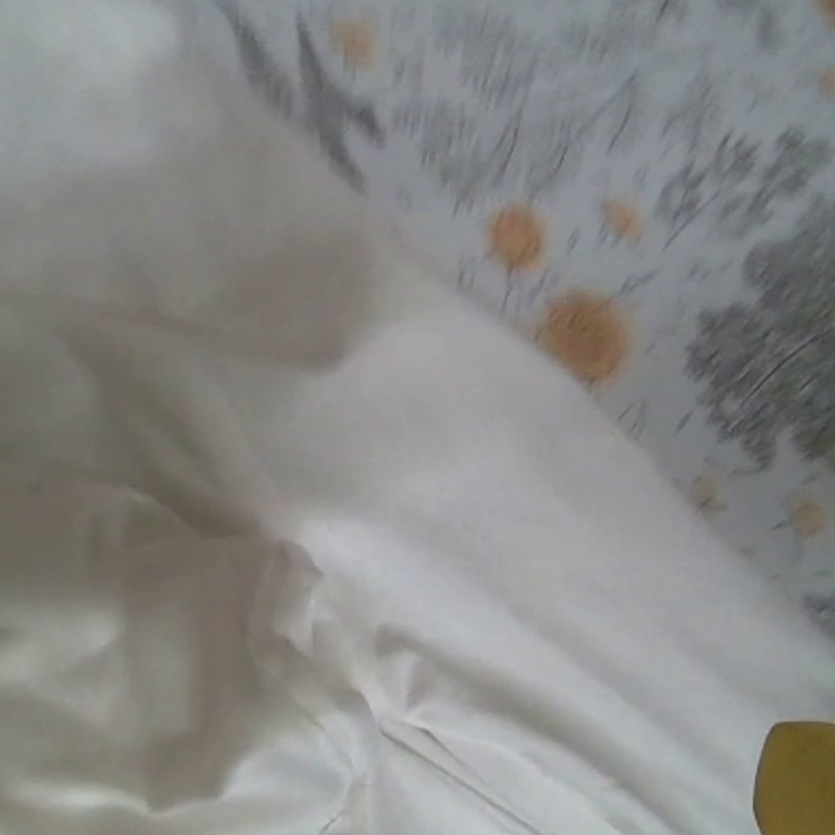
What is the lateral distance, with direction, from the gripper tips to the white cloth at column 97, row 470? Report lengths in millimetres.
To line the gripper up with the white cloth at column 97, row 470, it needs to move 60 mm to the left.

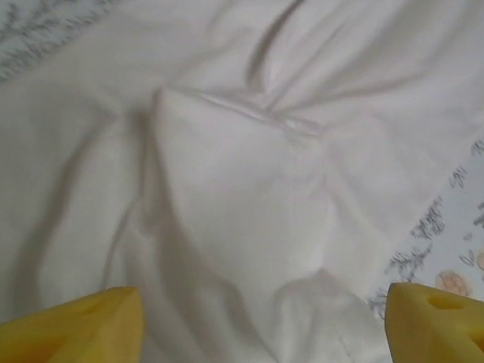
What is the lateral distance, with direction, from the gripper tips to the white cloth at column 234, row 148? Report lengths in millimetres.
To line the gripper up with the white cloth at column 234, row 148, it needs to move 13 mm to the left.

